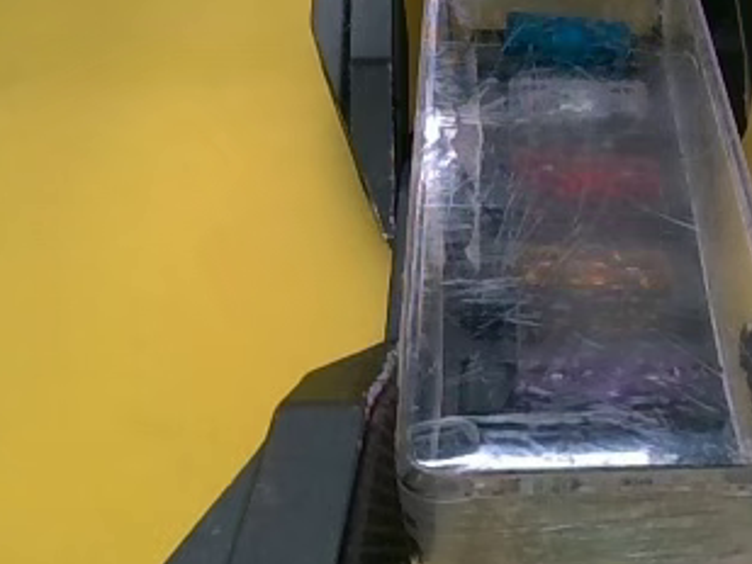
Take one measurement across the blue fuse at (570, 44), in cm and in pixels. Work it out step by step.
Actual size ≈ 1.8 cm
Opposite edges: (505, 43), (631, 46)
Size in pixels = √((631 − 505)² + (46 − 43)²) = 126 px
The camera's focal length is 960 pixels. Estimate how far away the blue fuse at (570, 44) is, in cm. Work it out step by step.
Distance from the camera = focal length × actual size / size in pixels = 960 × 1.8 / 126 = 13.7 cm
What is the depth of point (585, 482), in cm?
7.9
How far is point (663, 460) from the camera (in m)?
0.08
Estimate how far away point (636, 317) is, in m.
0.10
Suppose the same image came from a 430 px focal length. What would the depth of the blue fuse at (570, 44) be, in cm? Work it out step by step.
Distance from the camera = focal length × actual size / size in pixels = 430 × 1.8 / 126 = 6.1 cm
